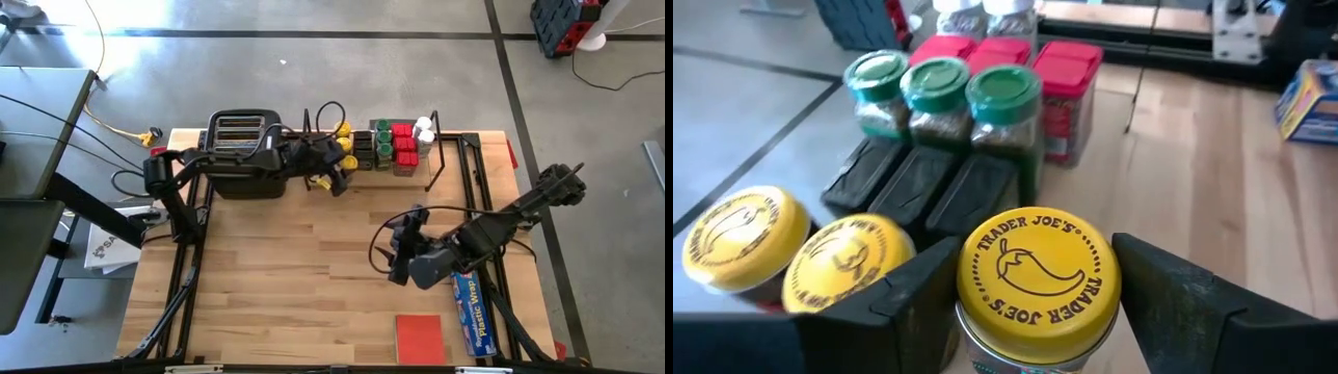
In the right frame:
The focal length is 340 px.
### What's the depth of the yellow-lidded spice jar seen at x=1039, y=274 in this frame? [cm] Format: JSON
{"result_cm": 8.7}

